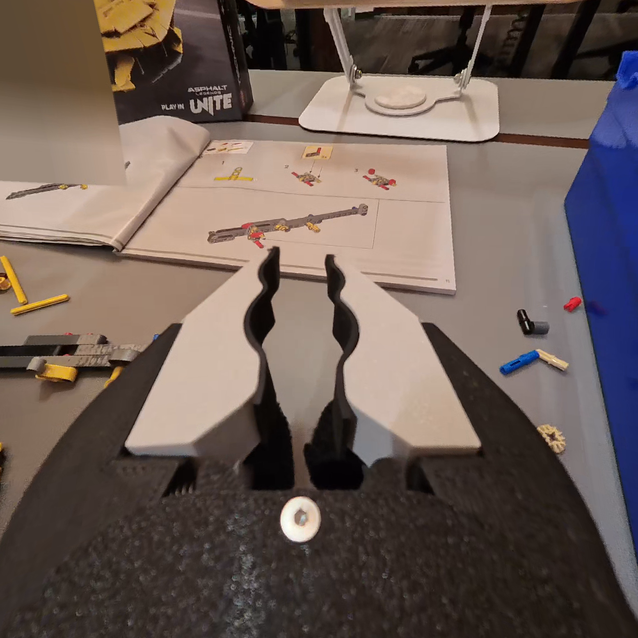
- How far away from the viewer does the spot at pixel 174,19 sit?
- 0.317 meters
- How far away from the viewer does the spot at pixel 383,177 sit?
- 0.307 meters
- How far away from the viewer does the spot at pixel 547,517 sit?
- 0.058 meters
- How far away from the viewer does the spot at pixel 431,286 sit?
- 0.228 meters
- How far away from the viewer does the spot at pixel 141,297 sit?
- 0.242 meters
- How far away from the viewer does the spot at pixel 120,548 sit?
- 0.048 meters
